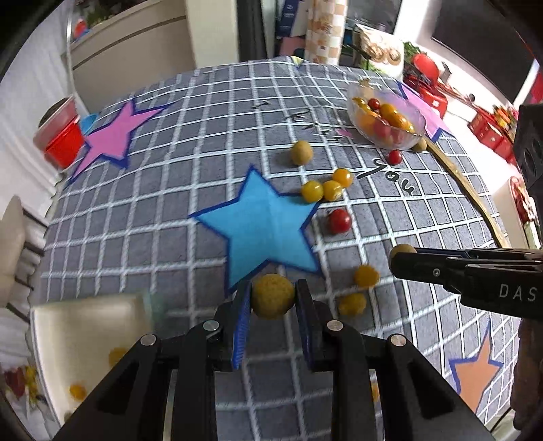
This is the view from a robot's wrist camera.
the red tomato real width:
0.023 m
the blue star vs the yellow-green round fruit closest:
the yellow-green round fruit
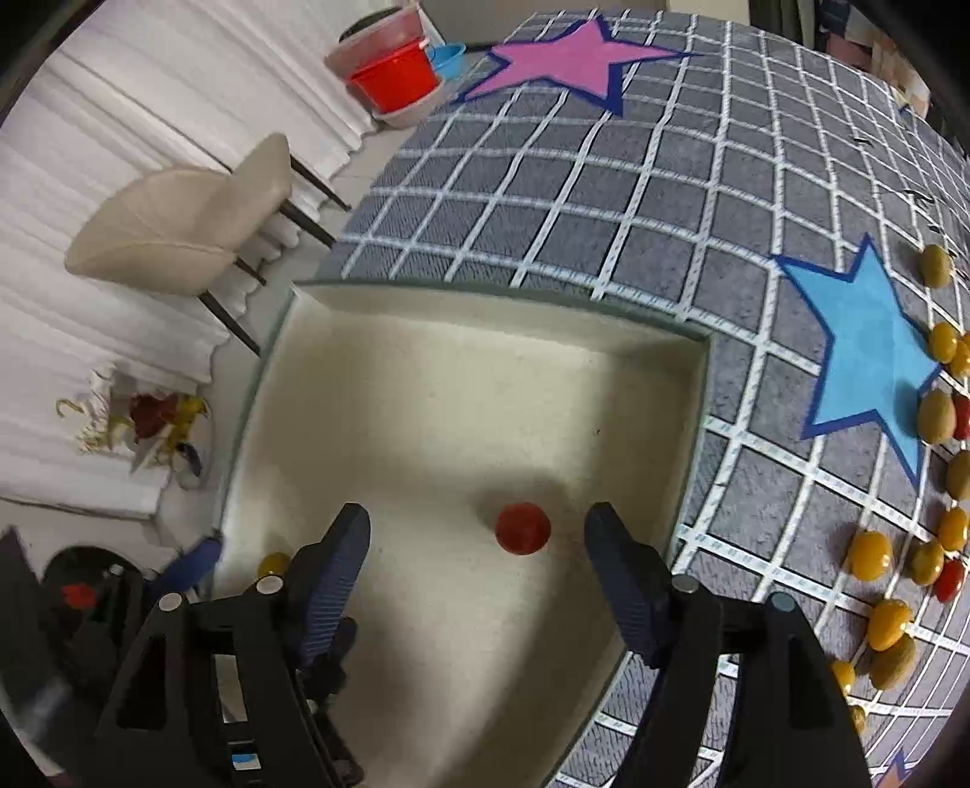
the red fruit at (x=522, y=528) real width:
0.021 m
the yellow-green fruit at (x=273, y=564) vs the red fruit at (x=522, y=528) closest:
the red fruit
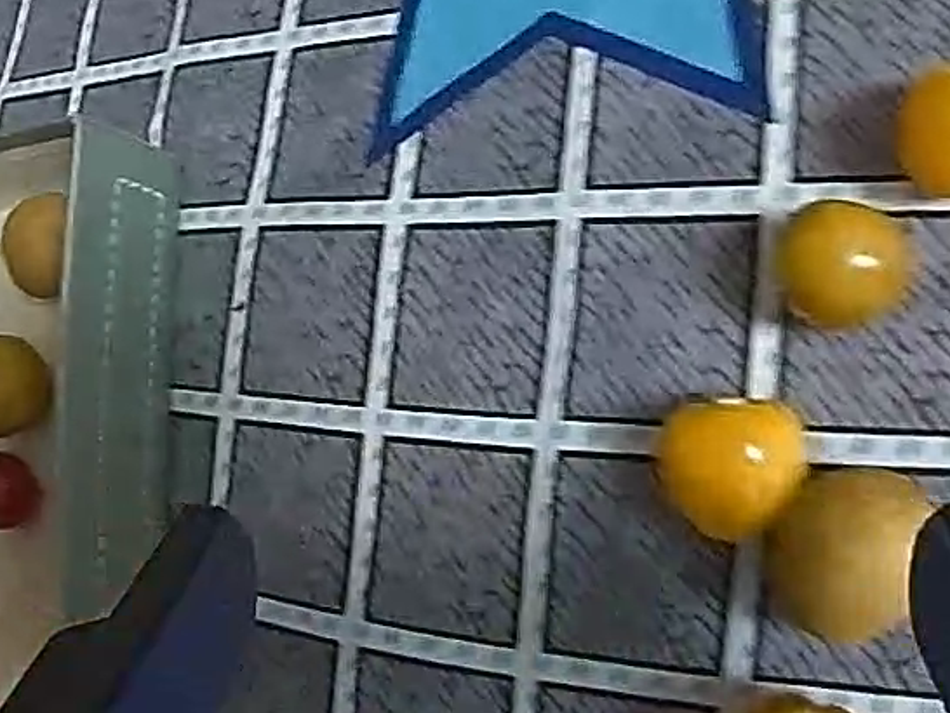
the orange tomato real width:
0.024 m
